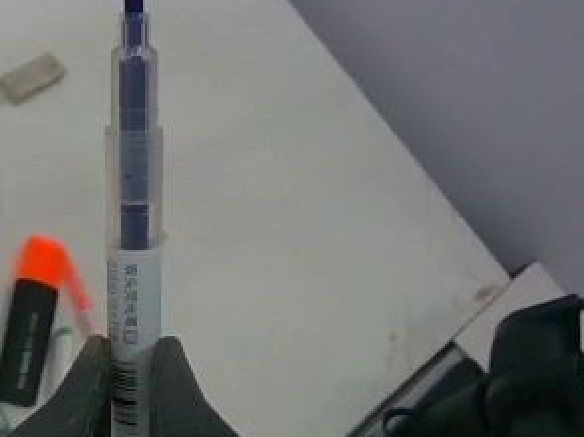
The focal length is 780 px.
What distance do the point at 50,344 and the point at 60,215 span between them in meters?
0.096

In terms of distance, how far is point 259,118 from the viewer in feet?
2.240

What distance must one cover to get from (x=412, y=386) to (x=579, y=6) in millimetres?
367

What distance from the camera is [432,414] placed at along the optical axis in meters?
0.541

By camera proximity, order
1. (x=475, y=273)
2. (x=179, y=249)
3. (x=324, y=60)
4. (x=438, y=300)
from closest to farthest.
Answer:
(x=179, y=249), (x=438, y=300), (x=475, y=273), (x=324, y=60)

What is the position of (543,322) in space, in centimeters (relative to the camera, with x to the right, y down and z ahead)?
(15.2, 6.5, 50.1)

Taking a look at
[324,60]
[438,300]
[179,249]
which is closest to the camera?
[179,249]

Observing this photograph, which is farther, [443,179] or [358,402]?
[443,179]

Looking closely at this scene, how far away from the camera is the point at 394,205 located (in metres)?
0.734

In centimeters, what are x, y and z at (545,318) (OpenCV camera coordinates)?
(15.4, 6.3, 50.2)

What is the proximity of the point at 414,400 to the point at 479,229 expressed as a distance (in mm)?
284

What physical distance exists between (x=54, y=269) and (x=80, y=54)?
213mm

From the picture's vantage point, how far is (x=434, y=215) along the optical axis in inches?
30.14

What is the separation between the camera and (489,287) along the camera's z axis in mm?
753

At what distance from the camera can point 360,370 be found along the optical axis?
58.5 cm

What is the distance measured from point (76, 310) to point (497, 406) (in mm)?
264

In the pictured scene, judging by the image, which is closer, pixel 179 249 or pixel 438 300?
pixel 179 249

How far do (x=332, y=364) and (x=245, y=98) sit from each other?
0.827 feet

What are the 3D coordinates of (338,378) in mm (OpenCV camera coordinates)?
(32, 116, 566)

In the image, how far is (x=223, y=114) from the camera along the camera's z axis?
2.154 feet

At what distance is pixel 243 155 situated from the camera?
641 mm

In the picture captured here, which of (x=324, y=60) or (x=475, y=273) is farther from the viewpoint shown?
(x=324, y=60)

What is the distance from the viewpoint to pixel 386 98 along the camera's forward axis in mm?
843
